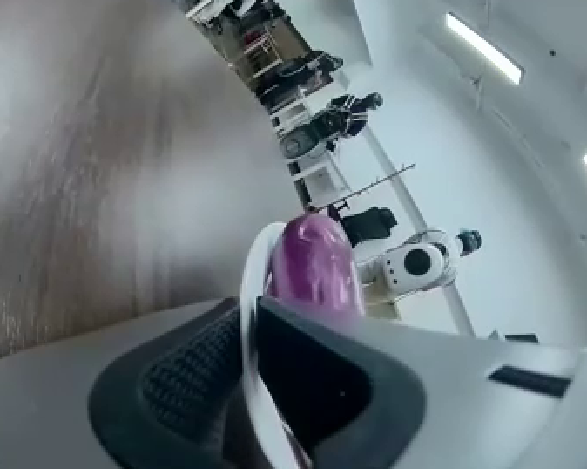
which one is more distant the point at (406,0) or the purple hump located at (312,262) The point at (406,0).
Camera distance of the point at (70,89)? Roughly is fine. 4 inches.
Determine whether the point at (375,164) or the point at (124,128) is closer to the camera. The point at (124,128).
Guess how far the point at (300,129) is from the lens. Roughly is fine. 116 inches.
